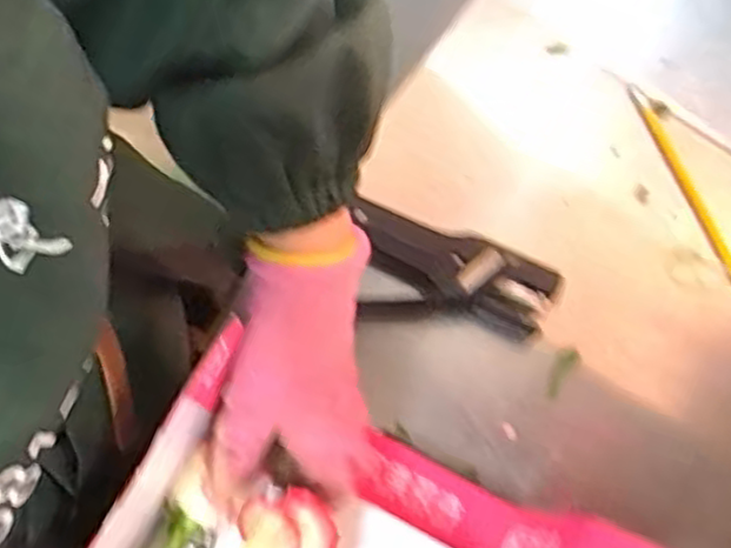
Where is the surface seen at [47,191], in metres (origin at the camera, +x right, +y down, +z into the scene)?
(-0.090, -0.023, 0.218)

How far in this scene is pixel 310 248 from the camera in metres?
0.356

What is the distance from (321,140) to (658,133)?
0.398 metres

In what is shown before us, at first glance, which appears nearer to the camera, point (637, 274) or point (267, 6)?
point (267, 6)

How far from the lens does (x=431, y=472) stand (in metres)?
0.517

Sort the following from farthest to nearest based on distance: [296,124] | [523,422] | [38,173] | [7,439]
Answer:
[523,422], [296,124], [7,439], [38,173]

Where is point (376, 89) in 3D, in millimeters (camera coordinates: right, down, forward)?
(5, -80, 336)

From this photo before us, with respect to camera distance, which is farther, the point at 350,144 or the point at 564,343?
the point at 564,343

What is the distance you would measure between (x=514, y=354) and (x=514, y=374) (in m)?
0.015

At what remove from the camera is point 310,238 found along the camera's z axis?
14.03 inches

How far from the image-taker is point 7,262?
23.5cm

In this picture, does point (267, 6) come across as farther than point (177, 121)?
No

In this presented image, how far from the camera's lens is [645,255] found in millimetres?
591

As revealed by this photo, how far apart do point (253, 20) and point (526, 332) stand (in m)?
0.334

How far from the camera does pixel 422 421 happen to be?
554mm

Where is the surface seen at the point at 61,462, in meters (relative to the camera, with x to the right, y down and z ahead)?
(-0.142, 0.089, 0.365)

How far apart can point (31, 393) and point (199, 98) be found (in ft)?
0.425

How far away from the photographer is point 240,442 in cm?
40.0

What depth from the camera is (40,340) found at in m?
0.263

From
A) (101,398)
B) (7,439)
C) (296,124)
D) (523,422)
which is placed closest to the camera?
(7,439)

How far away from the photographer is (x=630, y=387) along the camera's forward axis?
0.569 m

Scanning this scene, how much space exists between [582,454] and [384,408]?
0.463 ft

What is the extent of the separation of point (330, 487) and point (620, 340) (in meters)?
0.267
